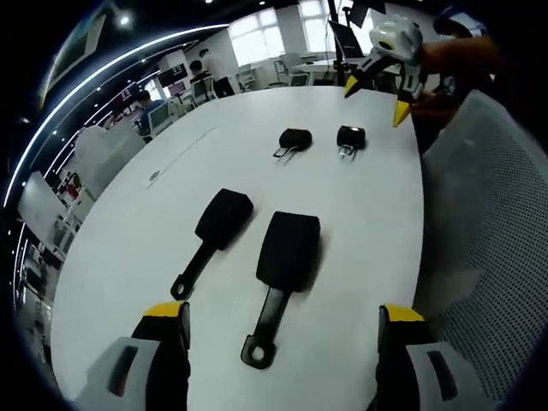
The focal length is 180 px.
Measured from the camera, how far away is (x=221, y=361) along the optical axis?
135 millimetres

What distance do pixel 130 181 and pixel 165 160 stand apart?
0.581 ft

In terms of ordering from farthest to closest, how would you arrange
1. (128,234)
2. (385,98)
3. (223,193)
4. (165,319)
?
(385,98)
(128,234)
(223,193)
(165,319)

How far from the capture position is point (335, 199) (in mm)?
228

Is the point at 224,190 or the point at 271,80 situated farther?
the point at 271,80

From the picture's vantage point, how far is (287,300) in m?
0.165

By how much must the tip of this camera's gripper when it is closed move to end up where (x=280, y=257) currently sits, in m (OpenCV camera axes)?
(-0.005, -0.022, 0.050)

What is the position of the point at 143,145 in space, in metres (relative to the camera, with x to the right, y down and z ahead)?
(-0.807, -0.417, 0.771)

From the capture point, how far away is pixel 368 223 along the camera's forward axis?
7.76 inches

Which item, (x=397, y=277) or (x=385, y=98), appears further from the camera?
(x=385, y=98)

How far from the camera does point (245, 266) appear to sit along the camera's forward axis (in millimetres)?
198

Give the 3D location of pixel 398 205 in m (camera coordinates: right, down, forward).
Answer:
(0.151, -0.015, 0.201)

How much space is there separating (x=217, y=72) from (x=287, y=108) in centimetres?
279.3

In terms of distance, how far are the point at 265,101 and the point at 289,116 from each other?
0.747ft

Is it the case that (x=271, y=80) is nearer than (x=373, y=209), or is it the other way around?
(x=373, y=209)

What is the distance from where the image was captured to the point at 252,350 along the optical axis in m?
0.136

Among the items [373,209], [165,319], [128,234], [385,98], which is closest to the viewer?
[165,319]

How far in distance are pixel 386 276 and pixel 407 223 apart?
7.6cm

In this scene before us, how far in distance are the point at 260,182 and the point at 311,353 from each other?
0.237m

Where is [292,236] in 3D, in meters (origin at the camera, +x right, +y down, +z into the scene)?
(0.010, 0.018, 0.172)

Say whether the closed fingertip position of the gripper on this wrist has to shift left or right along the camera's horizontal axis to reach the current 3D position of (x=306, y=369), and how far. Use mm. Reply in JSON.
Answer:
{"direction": "right", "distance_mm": 19}

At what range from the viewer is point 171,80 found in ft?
7.857

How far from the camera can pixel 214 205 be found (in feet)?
0.731

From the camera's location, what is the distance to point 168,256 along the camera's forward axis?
8.99 inches

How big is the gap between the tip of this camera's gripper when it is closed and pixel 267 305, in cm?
5.4

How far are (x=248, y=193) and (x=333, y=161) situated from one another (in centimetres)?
14.3

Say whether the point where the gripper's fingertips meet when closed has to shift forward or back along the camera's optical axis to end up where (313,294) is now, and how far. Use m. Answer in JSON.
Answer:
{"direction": "forward", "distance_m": 0.049}
